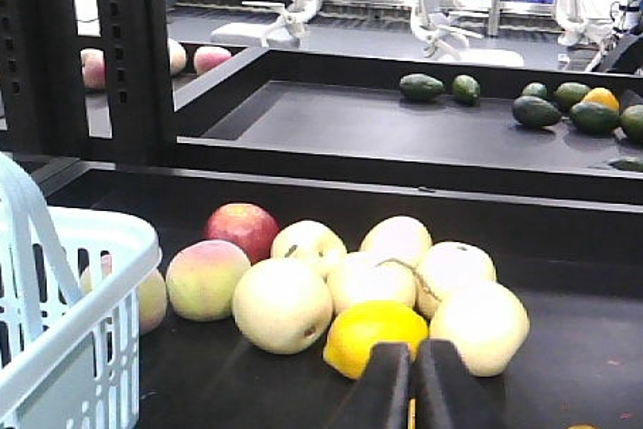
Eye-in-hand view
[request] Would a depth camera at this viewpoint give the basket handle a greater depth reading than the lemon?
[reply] no
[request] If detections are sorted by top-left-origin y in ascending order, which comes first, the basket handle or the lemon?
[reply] the basket handle
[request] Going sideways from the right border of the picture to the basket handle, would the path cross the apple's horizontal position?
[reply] yes
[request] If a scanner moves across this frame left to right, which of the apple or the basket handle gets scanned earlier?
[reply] the basket handle
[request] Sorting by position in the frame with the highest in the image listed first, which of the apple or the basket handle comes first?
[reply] the basket handle
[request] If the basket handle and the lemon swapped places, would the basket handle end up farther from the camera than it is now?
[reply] yes
